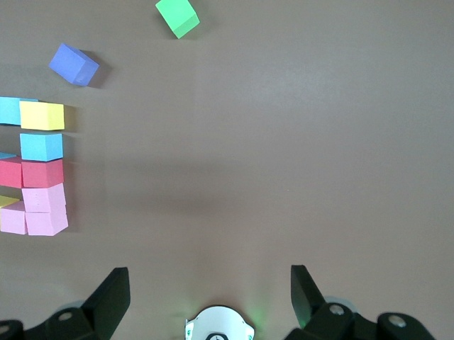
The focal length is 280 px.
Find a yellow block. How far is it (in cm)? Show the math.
Position in the image: (38, 116)
Opposite edges: (41, 130), (43, 103)
Size in pixels = √((43 - 41)² + (130 - 103)²) = 27 px
Physical size ≈ 6.0 cm
Distance from the camera = focal length × physical size / size in pixels = 280 × 6.0 / 27 = 62.2 cm
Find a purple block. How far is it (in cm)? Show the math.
Position in the image: (13, 212)
Opposite edges: (13, 203), (13, 232)
Size in pixels = 232 - 203 = 29 px
Physical size ≈ 7.1 cm
Distance from the camera = focal length × physical size / size in pixels = 280 × 7.1 / 29 = 68.6 cm
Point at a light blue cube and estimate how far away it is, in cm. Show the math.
Position in the image: (69, 61)
Opposite edges: (65, 79), (82, 51)
Size in pixels = √((82 - 65)² + (79 - 51)²) = 33 px
Physical size ≈ 7.0 cm
Distance from the camera = focal length × physical size / size in pixels = 280 × 7.0 / 33 = 59.4 cm
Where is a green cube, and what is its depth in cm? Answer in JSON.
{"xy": [179, 13], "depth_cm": 55.2}
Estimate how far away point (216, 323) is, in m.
0.69
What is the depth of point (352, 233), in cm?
69.2
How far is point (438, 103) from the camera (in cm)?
62.0
